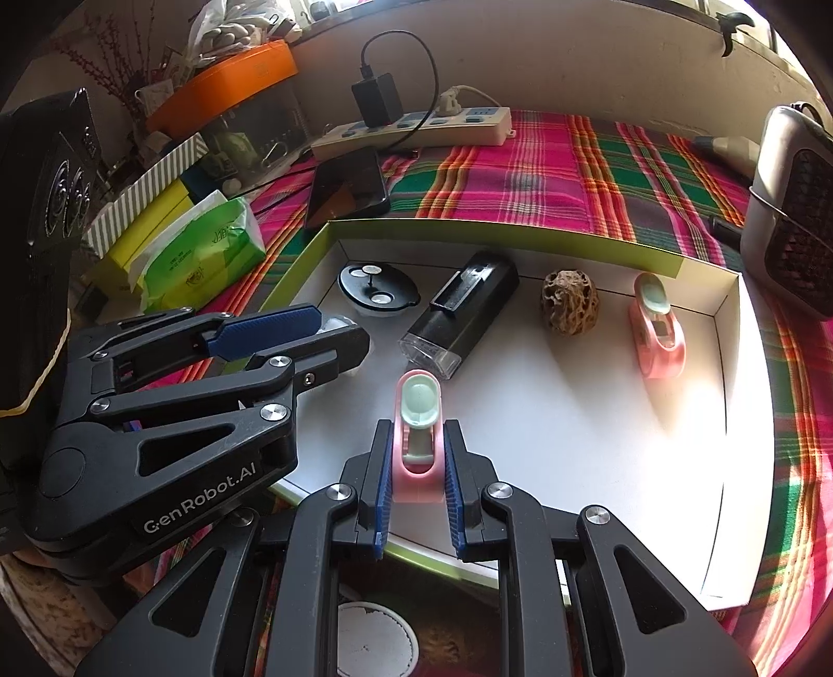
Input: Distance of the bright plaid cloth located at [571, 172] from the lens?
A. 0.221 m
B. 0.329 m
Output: A. 0.221 m
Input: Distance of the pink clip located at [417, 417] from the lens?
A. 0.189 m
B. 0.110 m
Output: B. 0.110 m
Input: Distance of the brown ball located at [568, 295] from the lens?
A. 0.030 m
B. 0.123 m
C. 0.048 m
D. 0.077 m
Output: B. 0.123 m
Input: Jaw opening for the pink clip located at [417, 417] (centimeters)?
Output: 1.7 cm
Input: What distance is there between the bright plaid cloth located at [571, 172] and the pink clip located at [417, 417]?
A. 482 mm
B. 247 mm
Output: B. 247 mm
